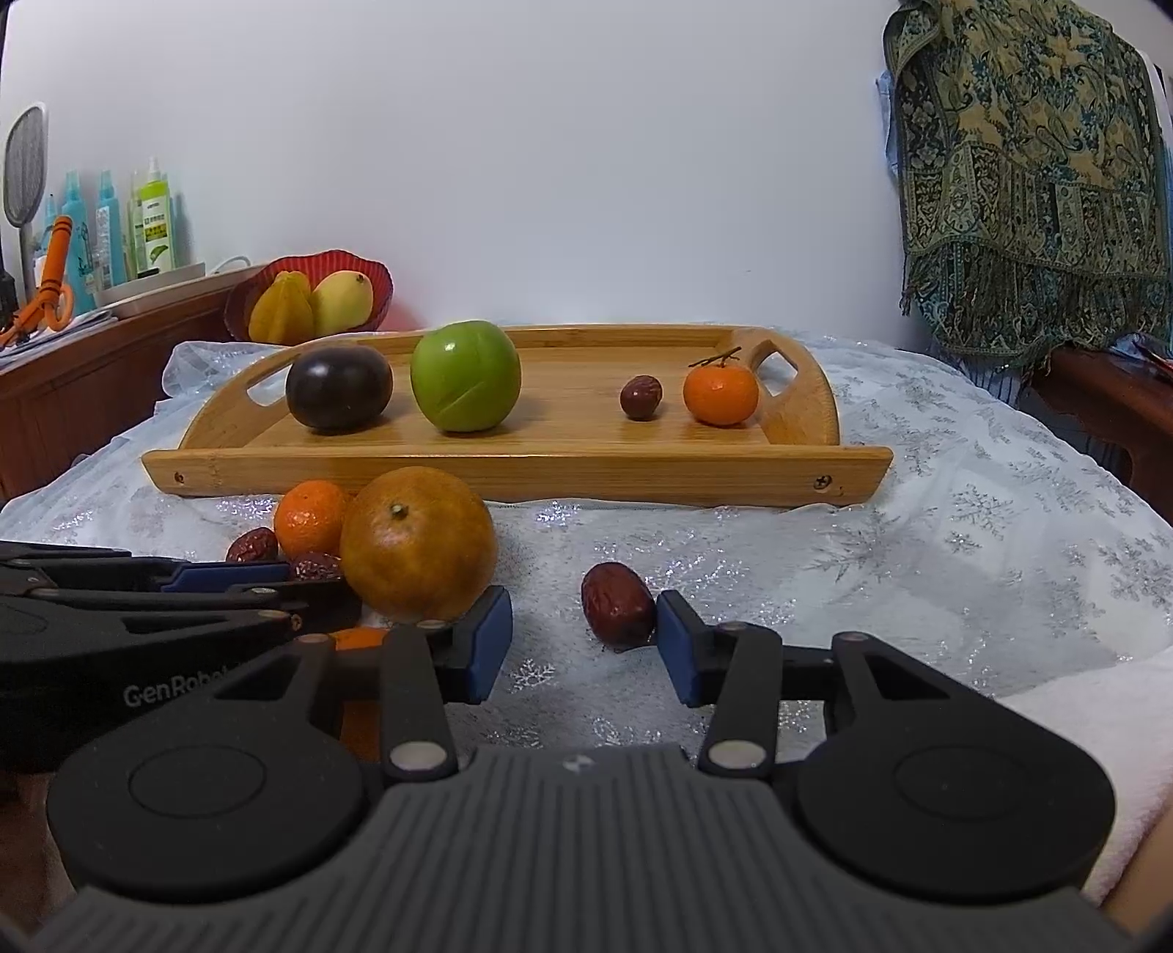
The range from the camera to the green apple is 258 millimeters.
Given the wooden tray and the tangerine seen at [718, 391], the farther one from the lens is the tangerine.
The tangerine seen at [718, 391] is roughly 41 millimeters across.
